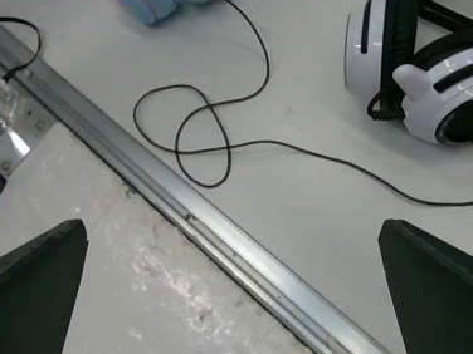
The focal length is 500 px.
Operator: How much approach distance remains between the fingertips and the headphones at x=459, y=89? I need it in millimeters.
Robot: 173
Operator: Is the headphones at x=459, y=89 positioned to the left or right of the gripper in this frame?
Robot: right
